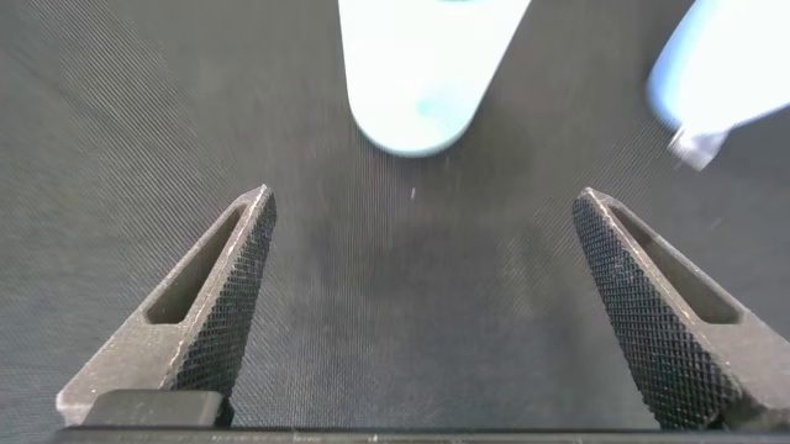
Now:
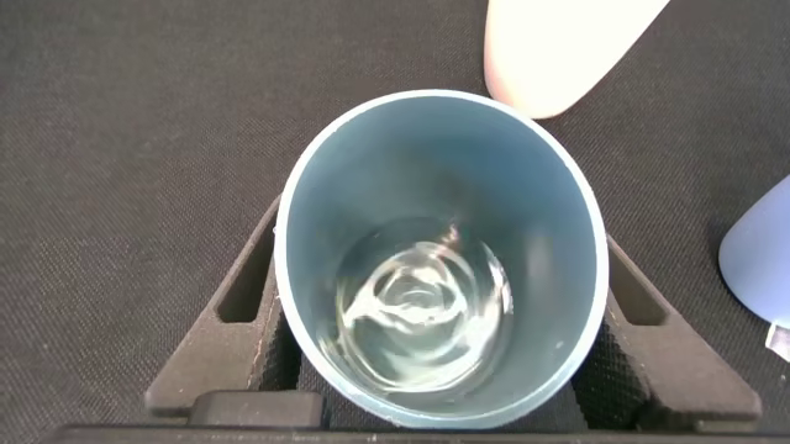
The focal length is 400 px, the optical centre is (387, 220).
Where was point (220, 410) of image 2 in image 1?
on the gripper
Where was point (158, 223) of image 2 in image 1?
[187, 37]
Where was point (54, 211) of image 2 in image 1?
[97, 22]
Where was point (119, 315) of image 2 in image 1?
[158, 99]
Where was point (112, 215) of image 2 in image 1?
[148, 28]
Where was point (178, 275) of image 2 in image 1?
[205, 74]
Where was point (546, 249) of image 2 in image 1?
out of view
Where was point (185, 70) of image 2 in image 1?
out of view
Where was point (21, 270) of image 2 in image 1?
[75, 64]
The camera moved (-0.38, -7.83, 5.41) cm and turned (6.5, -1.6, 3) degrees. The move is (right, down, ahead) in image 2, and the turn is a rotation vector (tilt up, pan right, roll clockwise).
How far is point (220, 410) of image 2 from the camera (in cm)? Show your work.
Match in image 1: it moves with the camera, so can't triangulate
Depth ≈ 6.3 cm
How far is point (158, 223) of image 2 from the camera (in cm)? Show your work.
Match in image 1: (187, 37)
Lens distortion: small
Corrected for the turn = (187, 37) rotated by (-6.5, 1.6, -3) degrees = (201, 101)
Shift in y = 101 - 223 = -122 px
Pixels from centre = 101 - 220 = -119 px
Depth = (focal length × move down - pixels from centre × move ahead) / shift = (400 × (-7.83) - (-119) × 5.41) / (-122) = (-3132 - (-643.79)) / (-122) = -2488.21 / (-122) = 20.4 cm
